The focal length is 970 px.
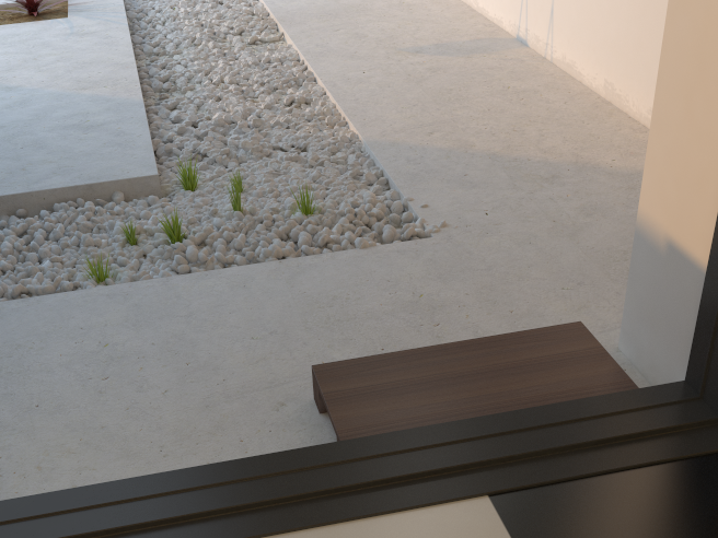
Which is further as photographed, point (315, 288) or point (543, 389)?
point (315, 288)

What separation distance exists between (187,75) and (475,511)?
3.61m

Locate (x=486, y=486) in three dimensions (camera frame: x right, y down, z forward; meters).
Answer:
(0.25, 0.43, 1.88)

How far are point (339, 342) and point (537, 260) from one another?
74 centimetres

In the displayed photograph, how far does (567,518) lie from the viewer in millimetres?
1798

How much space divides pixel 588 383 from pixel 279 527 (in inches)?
33.5

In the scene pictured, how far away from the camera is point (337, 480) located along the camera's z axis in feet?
6.21

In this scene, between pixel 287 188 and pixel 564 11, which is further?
pixel 564 11

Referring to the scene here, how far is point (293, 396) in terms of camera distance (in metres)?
2.42

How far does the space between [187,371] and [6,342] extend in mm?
575

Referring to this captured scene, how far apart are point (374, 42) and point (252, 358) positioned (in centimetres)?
302

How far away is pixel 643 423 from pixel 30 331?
171cm

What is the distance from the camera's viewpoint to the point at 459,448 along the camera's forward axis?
1.97 m

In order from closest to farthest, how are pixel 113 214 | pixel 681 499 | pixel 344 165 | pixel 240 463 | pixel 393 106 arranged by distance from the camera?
pixel 681 499, pixel 240 463, pixel 113 214, pixel 344 165, pixel 393 106

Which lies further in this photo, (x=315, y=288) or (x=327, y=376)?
(x=315, y=288)

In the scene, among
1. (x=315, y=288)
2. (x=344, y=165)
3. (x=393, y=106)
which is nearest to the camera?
(x=315, y=288)

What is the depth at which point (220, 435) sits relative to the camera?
228 cm

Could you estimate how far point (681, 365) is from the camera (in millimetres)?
2261

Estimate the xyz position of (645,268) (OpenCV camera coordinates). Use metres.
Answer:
(0.69, 0.00, 2.38)

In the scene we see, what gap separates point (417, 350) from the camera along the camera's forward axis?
2.40 metres

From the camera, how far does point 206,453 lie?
2222 mm

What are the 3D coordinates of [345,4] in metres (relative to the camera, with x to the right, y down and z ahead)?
(-0.09, -1.53, 5.96)

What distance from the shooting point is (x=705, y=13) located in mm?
2039
